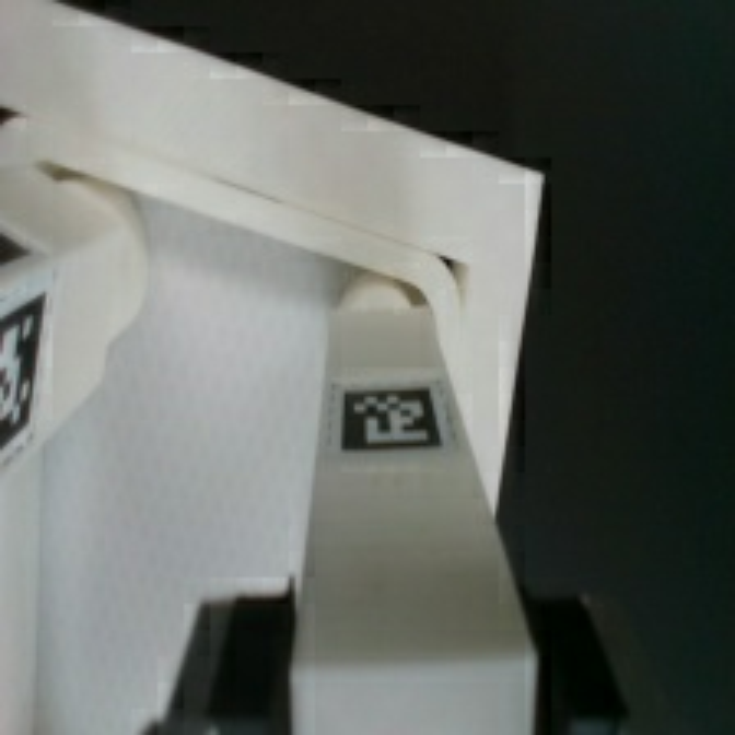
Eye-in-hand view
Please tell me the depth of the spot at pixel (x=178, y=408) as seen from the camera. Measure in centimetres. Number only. 20.0
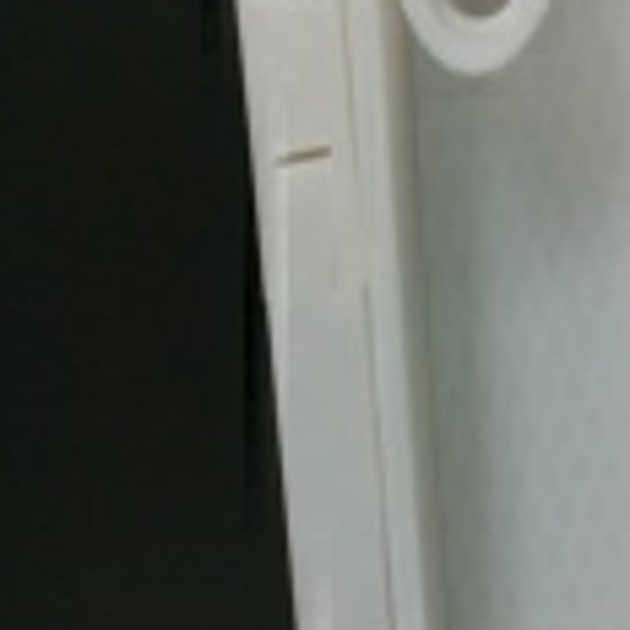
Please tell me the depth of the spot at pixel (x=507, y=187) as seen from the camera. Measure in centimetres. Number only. 18.7
